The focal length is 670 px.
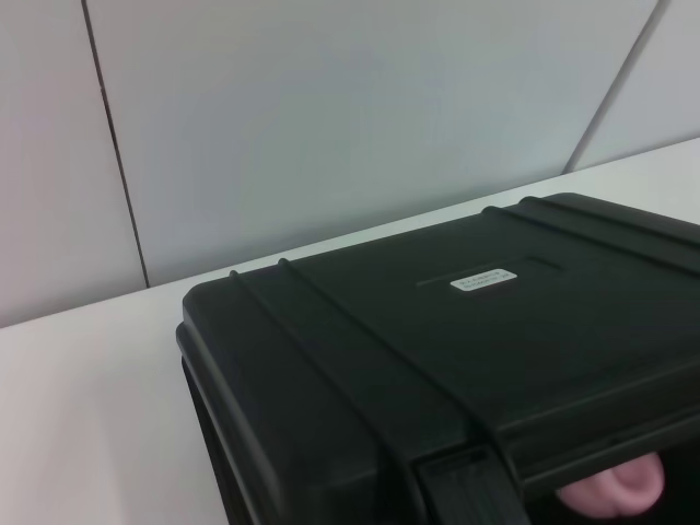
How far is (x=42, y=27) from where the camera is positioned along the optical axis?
376mm

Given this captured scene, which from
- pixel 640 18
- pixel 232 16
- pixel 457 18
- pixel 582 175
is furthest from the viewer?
pixel 582 175

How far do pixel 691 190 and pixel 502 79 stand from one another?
0.914 feet

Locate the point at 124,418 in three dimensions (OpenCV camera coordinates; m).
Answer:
(-0.159, 0.104, 0.476)

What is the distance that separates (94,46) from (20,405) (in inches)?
10.05

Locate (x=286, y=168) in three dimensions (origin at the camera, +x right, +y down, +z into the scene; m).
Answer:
(-0.051, -0.082, 0.541)

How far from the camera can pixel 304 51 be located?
1.510 feet

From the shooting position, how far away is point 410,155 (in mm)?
597

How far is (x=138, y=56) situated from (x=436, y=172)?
30.9 centimetres

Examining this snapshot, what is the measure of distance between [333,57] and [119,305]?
266 millimetres

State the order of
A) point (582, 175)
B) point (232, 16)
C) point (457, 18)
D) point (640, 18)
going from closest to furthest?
point (232, 16), point (457, 18), point (640, 18), point (582, 175)

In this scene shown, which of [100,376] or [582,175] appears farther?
[582,175]

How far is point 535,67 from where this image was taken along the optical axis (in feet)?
1.895

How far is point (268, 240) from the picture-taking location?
1.976 ft

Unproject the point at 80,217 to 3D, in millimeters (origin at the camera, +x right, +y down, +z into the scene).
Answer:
(-195, -39, 490)

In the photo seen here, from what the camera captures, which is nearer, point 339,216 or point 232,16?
point 232,16

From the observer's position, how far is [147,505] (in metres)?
0.430

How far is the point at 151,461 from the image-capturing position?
45.3 cm

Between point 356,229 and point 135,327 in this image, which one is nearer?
point 135,327

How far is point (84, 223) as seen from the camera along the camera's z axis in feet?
1.631

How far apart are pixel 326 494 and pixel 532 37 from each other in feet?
1.410

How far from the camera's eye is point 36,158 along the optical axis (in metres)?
0.436

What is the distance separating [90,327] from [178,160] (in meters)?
0.159
